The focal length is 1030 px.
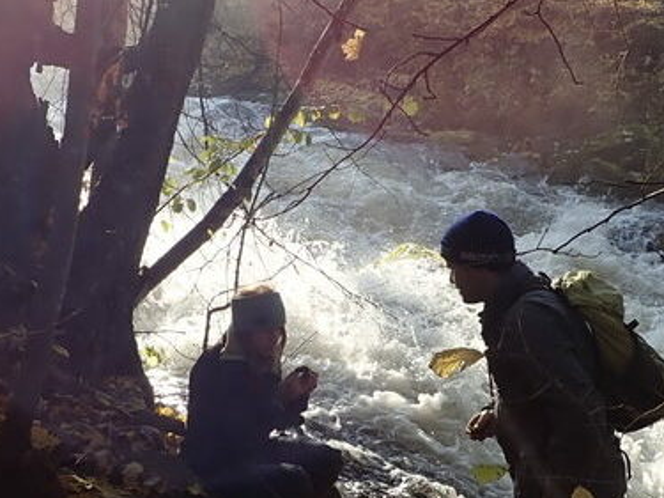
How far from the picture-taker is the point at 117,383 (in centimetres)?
596

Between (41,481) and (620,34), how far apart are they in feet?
53.7

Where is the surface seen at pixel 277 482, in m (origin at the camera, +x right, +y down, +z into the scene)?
(-0.28, 1.17, 5.11)

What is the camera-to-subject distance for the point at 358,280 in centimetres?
1145

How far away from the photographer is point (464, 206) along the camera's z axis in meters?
14.4

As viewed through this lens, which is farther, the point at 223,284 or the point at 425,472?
the point at 223,284

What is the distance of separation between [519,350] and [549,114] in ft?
46.4

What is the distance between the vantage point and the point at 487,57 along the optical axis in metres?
18.6

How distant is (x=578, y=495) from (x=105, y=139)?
355 cm

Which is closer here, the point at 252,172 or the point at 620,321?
the point at 620,321

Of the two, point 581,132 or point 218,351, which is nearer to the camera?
point 218,351

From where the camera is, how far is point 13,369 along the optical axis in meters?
5.59

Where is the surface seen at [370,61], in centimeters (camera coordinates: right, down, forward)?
(74, -383, 2162)

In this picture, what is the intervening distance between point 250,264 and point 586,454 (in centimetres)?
656

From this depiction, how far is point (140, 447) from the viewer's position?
5355 millimetres

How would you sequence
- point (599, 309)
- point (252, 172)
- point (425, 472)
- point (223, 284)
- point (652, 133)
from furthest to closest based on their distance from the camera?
1. point (652, 133)
2. point (223, 284)
3. point (425, 472)
4. point (252, 172)
5. point (599, 309)

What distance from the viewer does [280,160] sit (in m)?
15.4

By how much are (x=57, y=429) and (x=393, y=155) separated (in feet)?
38.4

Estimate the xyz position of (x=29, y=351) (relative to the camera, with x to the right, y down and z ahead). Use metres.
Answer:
(-1.14, 0.39, 3.77)

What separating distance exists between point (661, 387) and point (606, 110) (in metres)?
13.9

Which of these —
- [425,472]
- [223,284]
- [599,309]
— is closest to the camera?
[599,309]

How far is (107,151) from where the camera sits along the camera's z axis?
560 centimetres

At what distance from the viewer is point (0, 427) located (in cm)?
405
